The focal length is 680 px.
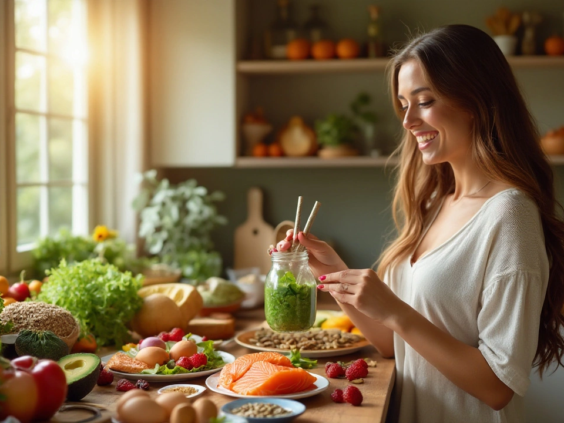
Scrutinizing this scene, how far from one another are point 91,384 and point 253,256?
213cm

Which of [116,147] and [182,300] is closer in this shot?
[182,300]

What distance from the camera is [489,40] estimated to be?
5.79 ft

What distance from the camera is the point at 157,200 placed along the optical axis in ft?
10.8

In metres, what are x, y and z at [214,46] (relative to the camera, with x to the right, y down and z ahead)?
(-0.33, -0.80, 3.29)

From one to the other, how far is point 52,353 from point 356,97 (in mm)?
2310

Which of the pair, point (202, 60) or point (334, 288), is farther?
point (202, 60)

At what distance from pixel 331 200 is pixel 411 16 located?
1.03m

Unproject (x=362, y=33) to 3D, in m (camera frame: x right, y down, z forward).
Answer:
(0.41, -0.92, 3.50)

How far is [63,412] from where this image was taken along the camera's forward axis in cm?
146

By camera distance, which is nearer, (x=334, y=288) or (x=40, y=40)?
(x=334, y=288)

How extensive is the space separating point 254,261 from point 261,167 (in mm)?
517

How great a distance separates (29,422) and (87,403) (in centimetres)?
23

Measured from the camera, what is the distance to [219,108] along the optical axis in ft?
10.8

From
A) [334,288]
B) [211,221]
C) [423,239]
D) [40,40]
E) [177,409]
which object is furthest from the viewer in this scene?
[211,221]

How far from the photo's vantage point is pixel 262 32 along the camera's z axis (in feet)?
11.9

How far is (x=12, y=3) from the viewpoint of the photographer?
2.61 meters

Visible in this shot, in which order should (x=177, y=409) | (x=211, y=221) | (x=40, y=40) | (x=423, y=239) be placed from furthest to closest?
1. (x=211, y=221)
2. (x=40, y=40)
3. (x=423, y=239)
4. (x=177, y=409)

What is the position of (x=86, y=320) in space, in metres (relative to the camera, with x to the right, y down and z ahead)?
(-0.59, 0.33, 2.07)

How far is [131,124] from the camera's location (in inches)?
129

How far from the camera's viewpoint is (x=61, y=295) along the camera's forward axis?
2106 mm

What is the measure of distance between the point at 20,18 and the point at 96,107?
0.66 meters

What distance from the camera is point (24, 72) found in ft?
9.01
